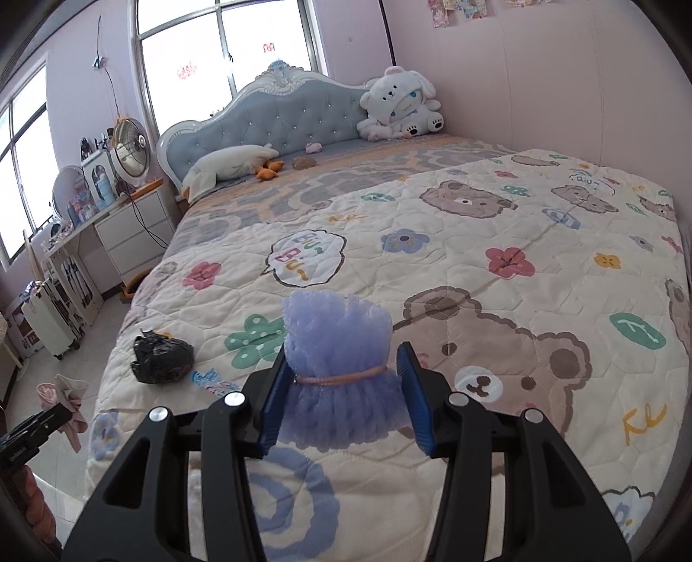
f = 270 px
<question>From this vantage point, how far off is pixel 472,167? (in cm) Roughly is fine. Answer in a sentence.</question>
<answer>The distance from the camera to pixel 472,167 is 82 cm.</answer>
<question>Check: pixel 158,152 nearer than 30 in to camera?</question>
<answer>No.</answer>
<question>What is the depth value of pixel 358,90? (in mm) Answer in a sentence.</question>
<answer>The z-distance from the camera to pixel 358,90 is 1719 mm.</answer>
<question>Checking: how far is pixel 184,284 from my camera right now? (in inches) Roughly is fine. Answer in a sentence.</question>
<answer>In this image, the depth of pixel 184,284 is roughly 17 in.</answer>
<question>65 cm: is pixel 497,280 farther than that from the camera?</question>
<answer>No.</answer>
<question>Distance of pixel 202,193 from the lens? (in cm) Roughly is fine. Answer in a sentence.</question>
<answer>The range from the camera to pixel 202,193 is 130 cm.</answer>
